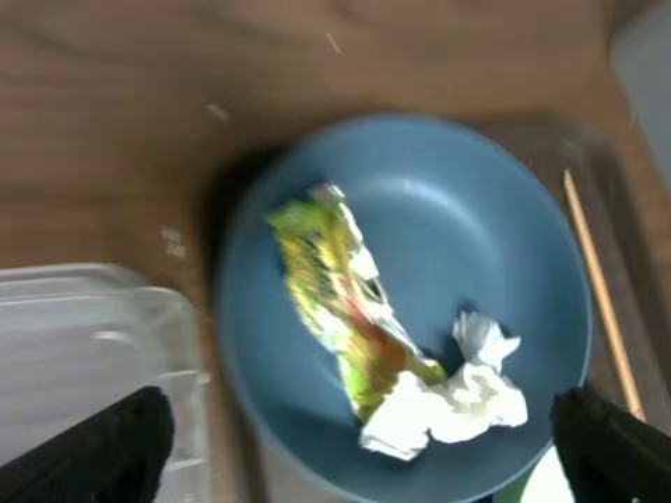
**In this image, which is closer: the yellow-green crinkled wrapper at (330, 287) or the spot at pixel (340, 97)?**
The yellow-green crinkled wrapper at (330, 287)

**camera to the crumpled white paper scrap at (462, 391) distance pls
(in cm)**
Approx. 23.9 centimetres

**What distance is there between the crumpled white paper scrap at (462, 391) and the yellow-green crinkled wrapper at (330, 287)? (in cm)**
Approx. 9.0 centimetres

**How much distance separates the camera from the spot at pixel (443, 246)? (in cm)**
Approx. 28.8 centimetres

